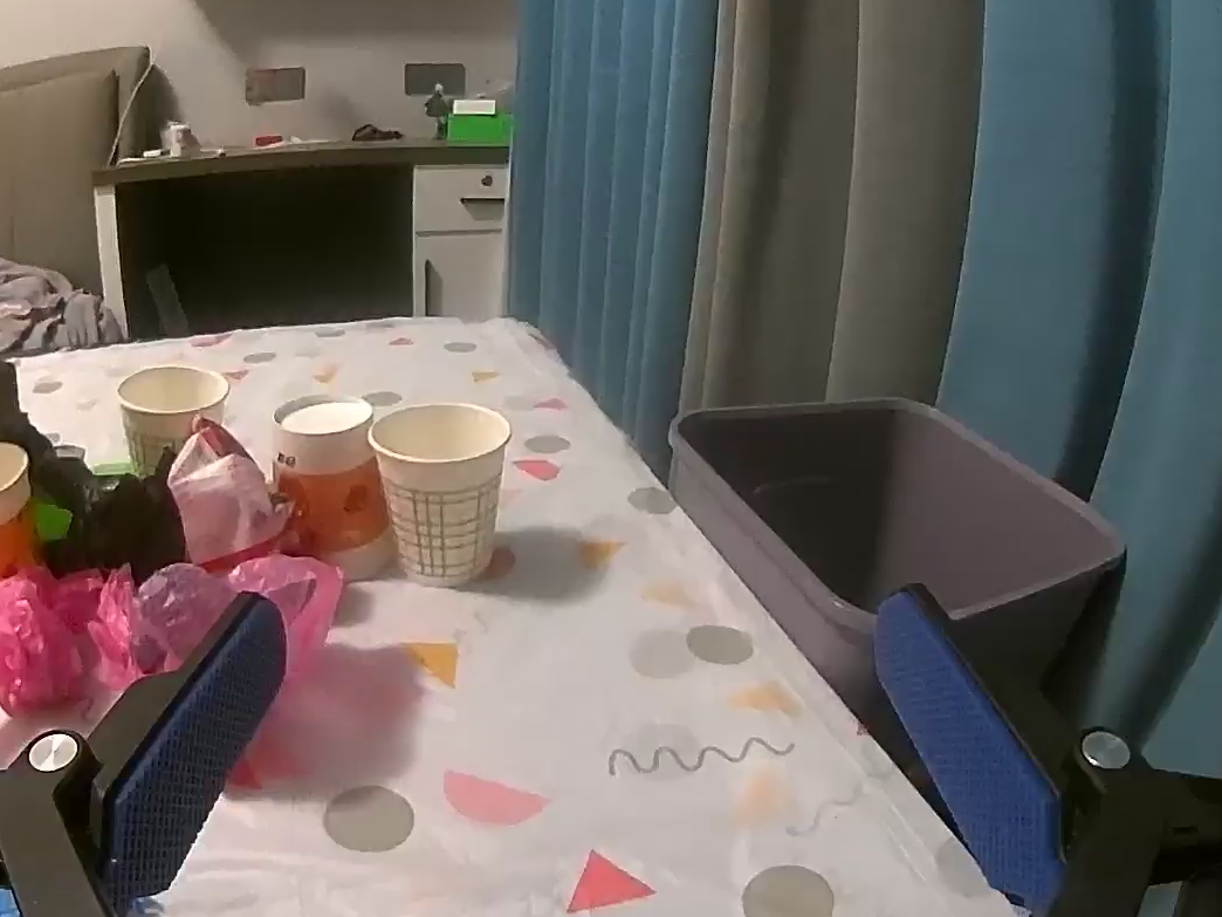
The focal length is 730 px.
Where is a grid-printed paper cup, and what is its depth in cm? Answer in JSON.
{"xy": [446, 495], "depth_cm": 33.1}
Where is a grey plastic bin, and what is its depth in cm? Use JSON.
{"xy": [908, 501], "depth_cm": 50.8}
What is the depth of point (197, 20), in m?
1.634
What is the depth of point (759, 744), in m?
0.258
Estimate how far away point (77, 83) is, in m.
1.434
